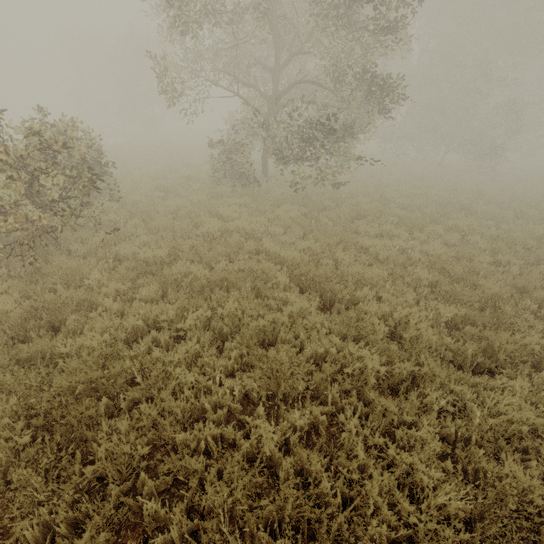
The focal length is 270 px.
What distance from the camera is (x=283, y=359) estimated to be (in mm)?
3697

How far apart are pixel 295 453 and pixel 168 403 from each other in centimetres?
155

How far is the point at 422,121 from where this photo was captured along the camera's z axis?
26.3 metres

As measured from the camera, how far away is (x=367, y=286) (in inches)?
243

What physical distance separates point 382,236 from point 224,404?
26.6 feet

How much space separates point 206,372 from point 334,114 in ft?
30.0

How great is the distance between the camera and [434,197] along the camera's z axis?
48.2 feet

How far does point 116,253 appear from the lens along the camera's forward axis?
6.88m

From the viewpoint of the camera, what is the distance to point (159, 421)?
324 cm

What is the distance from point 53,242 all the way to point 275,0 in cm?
1310

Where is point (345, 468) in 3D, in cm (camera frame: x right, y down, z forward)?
(82, 220, 304)

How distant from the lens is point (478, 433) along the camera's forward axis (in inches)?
134

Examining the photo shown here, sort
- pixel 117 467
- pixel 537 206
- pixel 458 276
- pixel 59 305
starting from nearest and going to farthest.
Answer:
1. pixel 117 467
2. pixel 59 305
3. pixel 458 276
4. pixel 537 206

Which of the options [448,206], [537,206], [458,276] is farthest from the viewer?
[537,206]

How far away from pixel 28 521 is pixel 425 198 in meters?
16.3

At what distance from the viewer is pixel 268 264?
6539 mm

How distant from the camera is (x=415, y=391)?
3.91 meters

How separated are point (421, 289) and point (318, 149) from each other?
6.67 meters

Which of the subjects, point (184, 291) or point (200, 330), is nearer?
point (200, 330)

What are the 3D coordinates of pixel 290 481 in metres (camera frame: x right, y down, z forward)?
(0.18, 2.12, 2.75)

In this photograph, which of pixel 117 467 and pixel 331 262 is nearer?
pixel 117 467

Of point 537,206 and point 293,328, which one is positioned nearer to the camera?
point 293,328

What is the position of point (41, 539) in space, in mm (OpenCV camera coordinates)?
(-2037, 2359, 2400)
